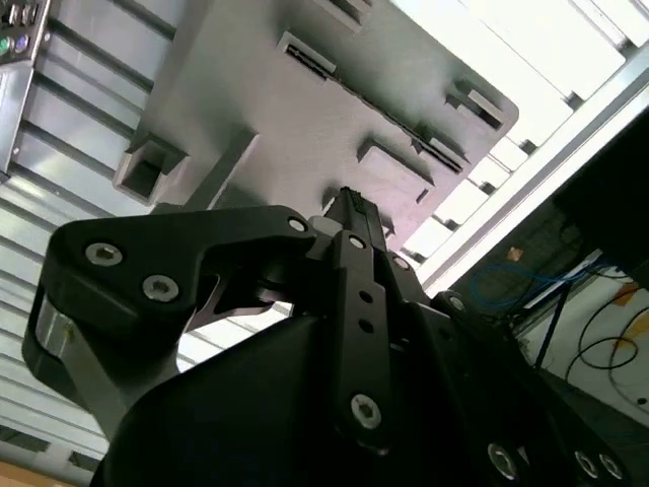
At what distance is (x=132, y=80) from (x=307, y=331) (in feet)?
0.862

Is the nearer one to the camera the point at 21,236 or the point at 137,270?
the point at 137,270

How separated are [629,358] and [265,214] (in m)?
1.687

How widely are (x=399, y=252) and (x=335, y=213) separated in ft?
0.645

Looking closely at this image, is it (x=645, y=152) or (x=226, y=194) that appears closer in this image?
(x=226, y=194)

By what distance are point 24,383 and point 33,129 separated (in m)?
0.314

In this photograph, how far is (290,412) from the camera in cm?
6.8

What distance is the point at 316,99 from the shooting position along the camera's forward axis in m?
0.269

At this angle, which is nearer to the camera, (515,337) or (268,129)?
(268,129)

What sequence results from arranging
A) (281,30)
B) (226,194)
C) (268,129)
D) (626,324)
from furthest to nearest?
(626,324) > (226,194) > (268,129) > (281,30)

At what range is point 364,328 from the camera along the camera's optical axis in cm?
8.9

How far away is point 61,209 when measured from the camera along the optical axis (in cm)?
33.1

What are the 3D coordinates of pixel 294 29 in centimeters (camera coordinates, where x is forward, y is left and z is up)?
(24.7, 1.8, 13.0)

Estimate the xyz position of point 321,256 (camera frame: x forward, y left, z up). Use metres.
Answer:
(0.121, 0.000, -0.005)

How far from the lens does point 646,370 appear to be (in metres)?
1.388

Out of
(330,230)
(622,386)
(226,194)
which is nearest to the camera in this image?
(330,230)

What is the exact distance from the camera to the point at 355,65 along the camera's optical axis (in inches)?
10.10

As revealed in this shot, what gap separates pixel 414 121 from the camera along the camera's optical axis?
0.274 m

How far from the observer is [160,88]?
27.1cm

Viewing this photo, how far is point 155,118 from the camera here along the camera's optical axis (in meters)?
0.281

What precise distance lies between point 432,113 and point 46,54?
0.264 metres

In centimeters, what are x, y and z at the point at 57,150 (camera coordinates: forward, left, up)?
(30.4, 20.3, 6.8)

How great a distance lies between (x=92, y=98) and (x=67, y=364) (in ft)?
0.867
